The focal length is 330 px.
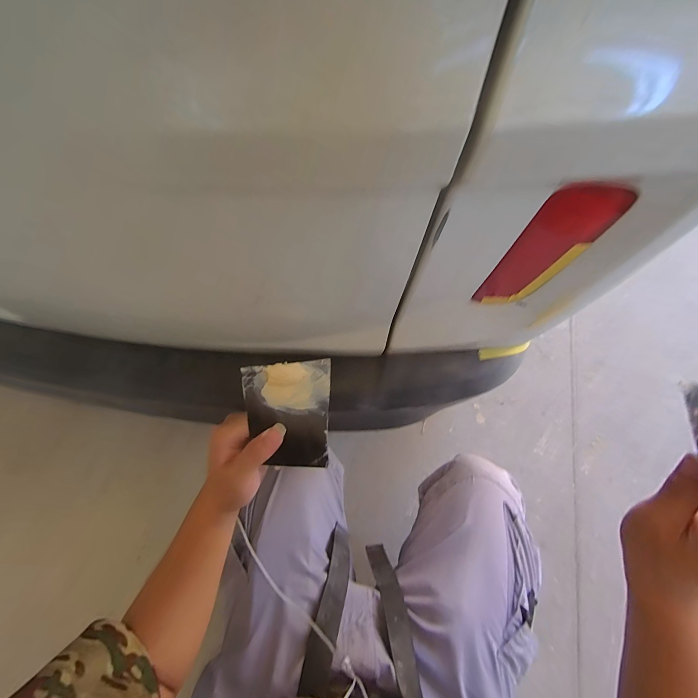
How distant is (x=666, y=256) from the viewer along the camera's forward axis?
106.4 cm

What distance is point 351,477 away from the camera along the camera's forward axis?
839 mm

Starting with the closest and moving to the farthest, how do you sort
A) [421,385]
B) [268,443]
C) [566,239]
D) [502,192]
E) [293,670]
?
[502,192], [566,239], [268,443], [421,385], [293,670]

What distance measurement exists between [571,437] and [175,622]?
0.902 m

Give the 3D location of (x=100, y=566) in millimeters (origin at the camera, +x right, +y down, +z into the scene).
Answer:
(-594, 520, 791)

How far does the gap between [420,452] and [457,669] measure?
17.44 inches

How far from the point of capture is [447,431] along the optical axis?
85.3 cm

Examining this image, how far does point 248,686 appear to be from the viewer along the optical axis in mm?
397

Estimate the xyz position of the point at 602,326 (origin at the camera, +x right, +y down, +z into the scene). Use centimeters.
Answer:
(71.2, -6.2, 92.8)

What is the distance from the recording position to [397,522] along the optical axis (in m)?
0.763

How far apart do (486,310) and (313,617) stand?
434 millimetres

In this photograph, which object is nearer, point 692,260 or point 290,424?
point 290,424

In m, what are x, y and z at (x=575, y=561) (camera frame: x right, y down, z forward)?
(0.510, 0.479, 0.743)

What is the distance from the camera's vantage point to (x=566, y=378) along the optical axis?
0.893 meters

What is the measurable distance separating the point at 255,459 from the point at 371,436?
0.610 m

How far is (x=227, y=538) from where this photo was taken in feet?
1.185

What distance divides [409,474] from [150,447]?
653 millimetres

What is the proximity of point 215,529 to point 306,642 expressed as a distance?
20.7 cm

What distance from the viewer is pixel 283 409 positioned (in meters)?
0.300

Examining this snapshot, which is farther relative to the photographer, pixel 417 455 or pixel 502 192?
pixel 417 455

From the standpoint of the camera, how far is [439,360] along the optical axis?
32.7cm

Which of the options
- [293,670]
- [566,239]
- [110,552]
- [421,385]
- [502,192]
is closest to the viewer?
[502,192]

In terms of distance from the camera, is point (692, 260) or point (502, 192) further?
point (692, 260)
